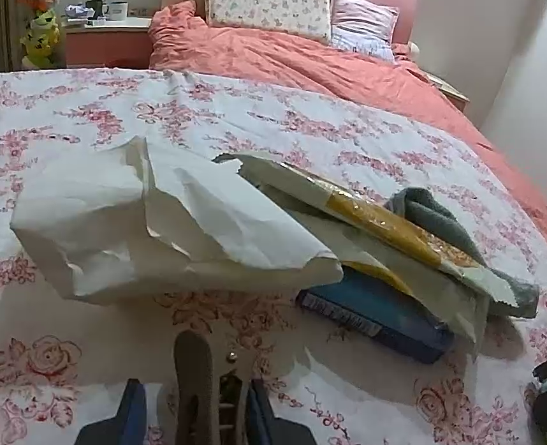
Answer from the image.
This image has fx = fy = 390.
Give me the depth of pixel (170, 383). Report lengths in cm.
12.3 cm or so.
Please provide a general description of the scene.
A gripper is positioned over a bed covered with a white sheet bearing a red floral pattern. A crumpled white item, a wrapper with a golden-yellow band, a blue box and a grey cloth lie on the bed. Pillows and a coral-coloured cover are visible in the background.
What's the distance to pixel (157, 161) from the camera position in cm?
14.1 cm or so.
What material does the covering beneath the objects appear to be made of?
Fabric
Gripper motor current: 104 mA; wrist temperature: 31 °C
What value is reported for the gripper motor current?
The gripper motor current is reported as 104 mA.
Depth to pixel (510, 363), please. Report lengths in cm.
Maybe 18.2 cm.
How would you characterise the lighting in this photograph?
Rather dim indoor lighting
